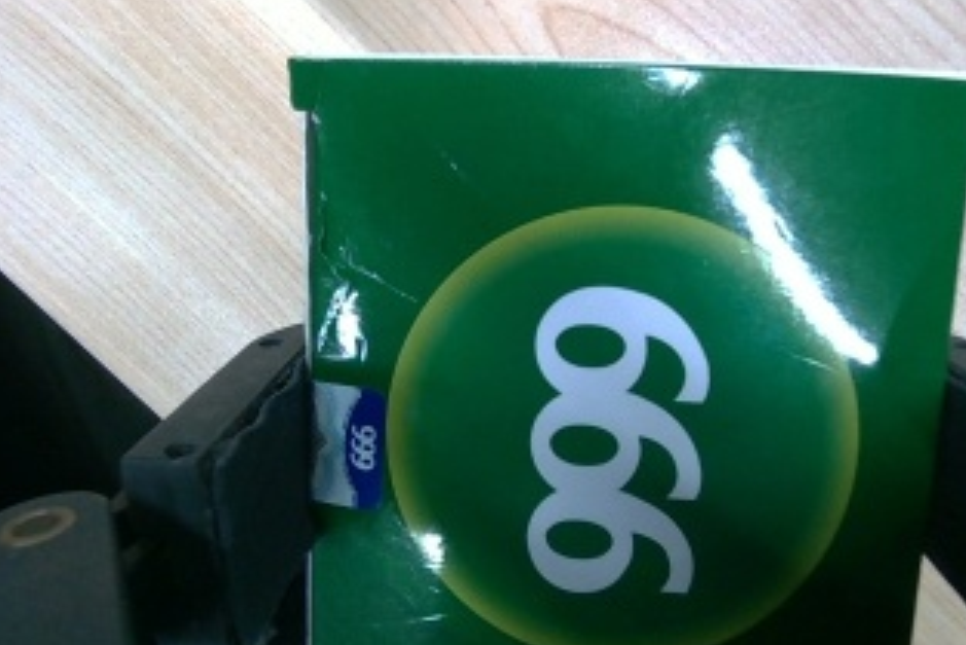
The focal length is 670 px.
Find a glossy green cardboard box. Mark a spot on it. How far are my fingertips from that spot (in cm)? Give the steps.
Where the fingertips would meet: at (595, 350), depth ≈ 11.2 cm
Glossy green cardboard box: at (637, 245), depth ≈ 7.3 cm
Forward = object depth − fingertip depth = 7.3 − 11.2 = -3.9 cm
Right of the fingertips ≈ 0.2 cm
Down from the fingertips ≈ -1.4 cm
Straight-line distance = √(forward² + right² + down²) = √((-3.9)² + 0.2² + (-1.4)²) = 4.1 cm
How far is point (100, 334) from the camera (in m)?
0.163
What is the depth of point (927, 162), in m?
0.070
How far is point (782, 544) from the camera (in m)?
0.077
